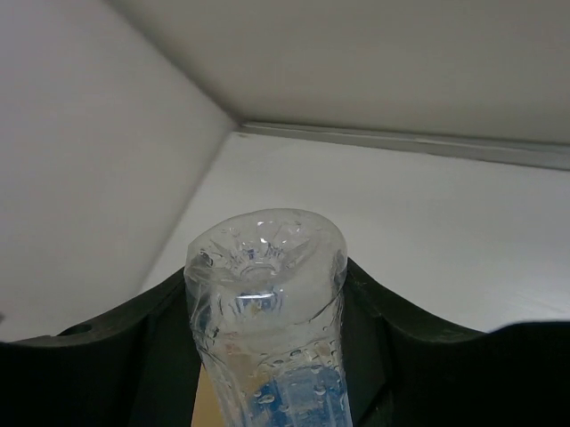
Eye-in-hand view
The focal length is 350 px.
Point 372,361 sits 8.1 cm from the camera.
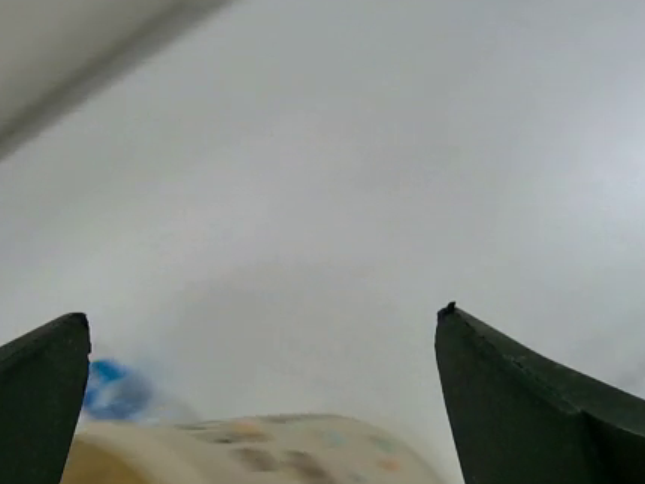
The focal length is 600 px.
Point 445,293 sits 43.7 cm from the camera.
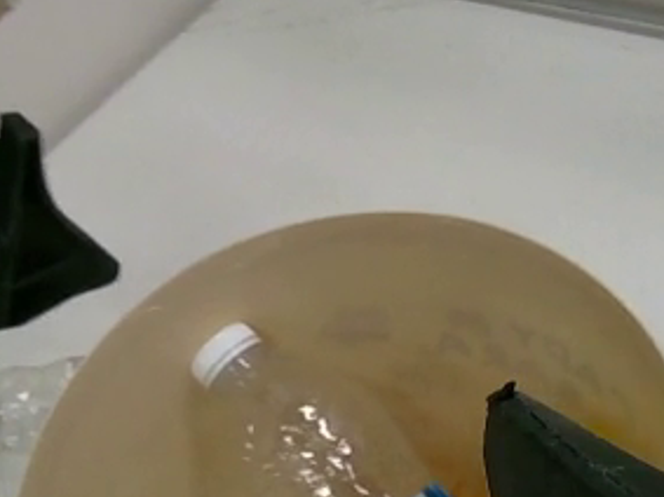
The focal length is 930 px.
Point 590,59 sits 78.0 cm from the camera.
